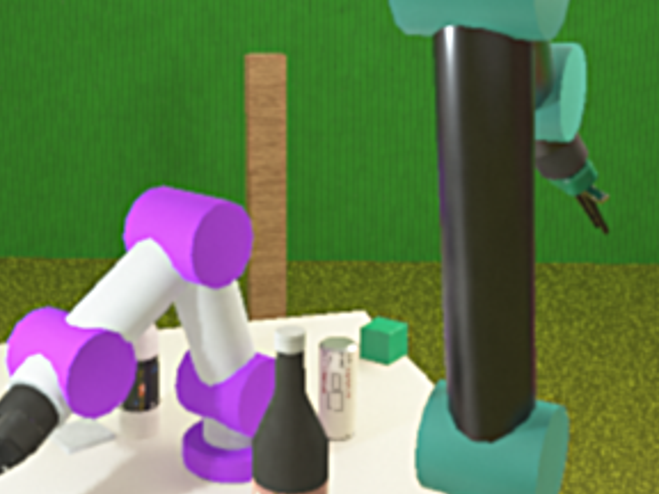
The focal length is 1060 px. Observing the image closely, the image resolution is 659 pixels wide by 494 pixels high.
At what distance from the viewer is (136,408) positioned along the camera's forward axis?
56.57 inches

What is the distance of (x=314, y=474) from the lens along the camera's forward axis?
1.031m

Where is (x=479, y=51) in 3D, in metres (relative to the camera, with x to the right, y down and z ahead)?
(0.118, -0.155, 0.841)

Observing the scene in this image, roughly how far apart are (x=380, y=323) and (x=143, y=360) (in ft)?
1.489

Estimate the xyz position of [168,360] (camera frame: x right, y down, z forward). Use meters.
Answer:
(-0.260, 0.182, 1.714)

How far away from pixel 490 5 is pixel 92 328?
61.5cm

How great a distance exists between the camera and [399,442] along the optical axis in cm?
146.0

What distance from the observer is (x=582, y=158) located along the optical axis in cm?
126.8

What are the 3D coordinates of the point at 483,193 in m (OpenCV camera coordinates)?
(0.128, -0.045, 0.894)

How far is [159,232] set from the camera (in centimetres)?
121.7

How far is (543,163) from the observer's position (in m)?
1.263

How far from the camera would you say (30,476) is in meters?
1.349

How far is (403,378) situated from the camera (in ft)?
5.452

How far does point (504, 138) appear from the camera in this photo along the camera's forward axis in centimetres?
87.4
